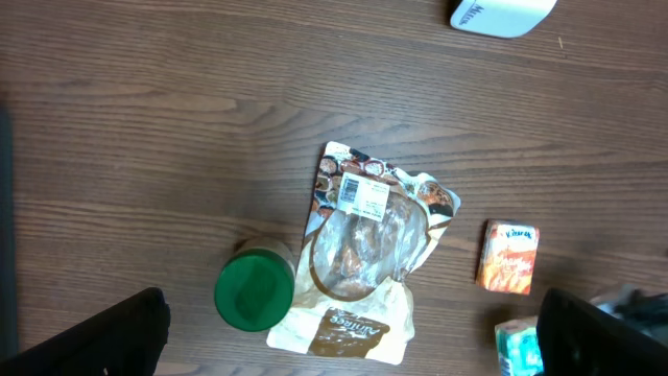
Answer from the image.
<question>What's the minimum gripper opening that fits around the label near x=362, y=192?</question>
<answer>roughly 0.048 meters</answer>
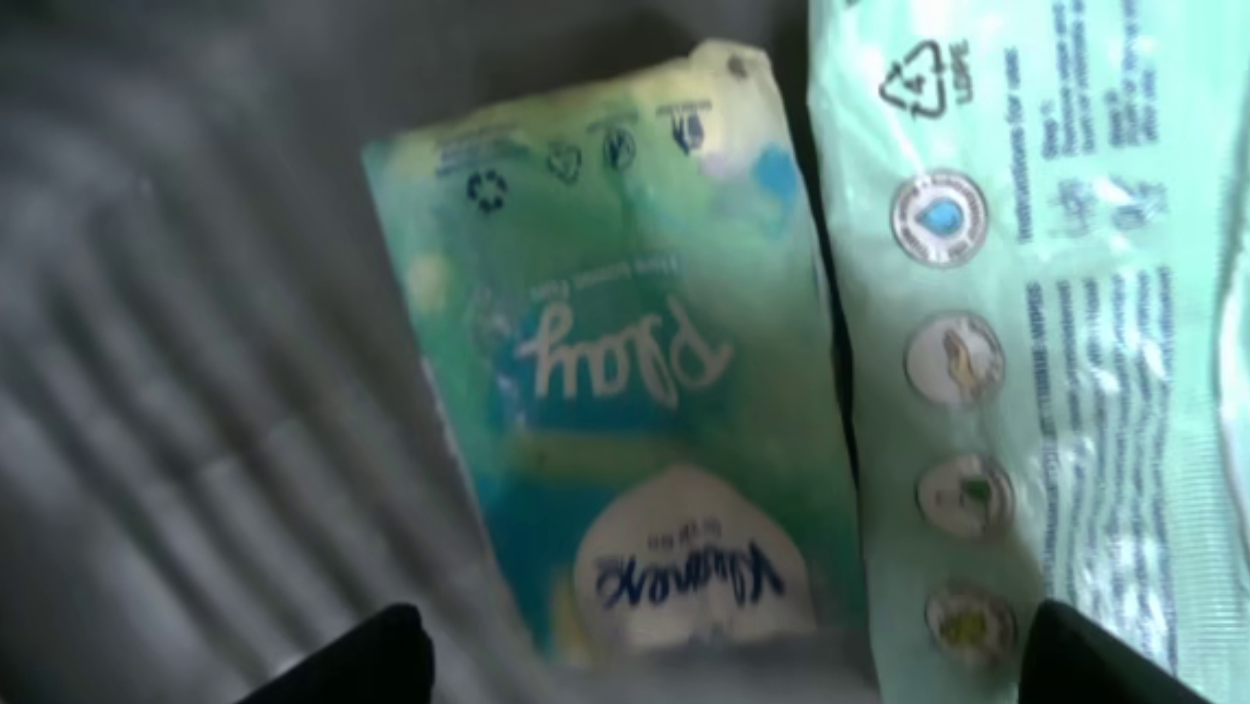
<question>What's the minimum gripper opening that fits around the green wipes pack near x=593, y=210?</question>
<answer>roughly 0.052 meters</answer>
